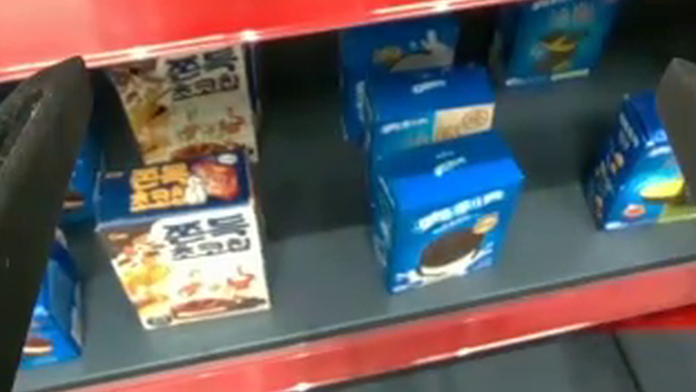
[request] How much distance separates the camera from the point at <210, 237>? [inches]
[reply] 18.7
[request] Which sits in front relative to the camera, the point at <226, 206> or the point at <235, 357>?
[reply] point at <226, 206>
[request] distance from camera to the point at <668, 185>? [inches]
[reply] 22.8
[request] Report the depth value at the point at <81, 234>. [inches]
[reply] 23.3
[request] How much distance separates the camera from the point at <433, 105>? [inches]
[reply] 20.6
